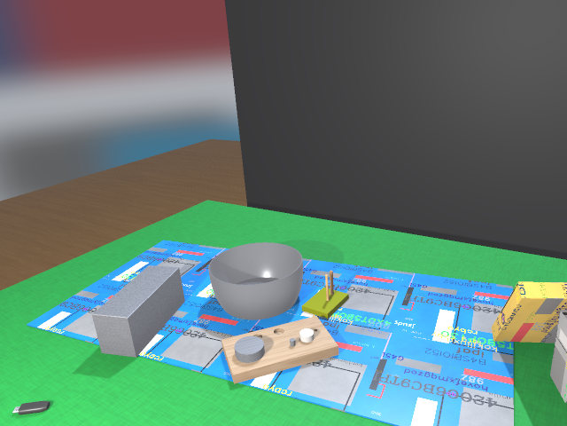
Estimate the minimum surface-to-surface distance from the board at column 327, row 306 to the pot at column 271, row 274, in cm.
1.4

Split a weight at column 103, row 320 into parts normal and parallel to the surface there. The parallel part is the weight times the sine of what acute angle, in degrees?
90

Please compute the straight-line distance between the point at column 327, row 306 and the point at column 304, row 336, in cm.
9.6

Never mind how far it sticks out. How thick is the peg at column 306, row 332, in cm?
1.8

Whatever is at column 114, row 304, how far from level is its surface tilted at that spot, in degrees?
0

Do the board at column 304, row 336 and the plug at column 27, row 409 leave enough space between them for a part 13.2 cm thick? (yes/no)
yes

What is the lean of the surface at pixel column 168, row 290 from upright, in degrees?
0

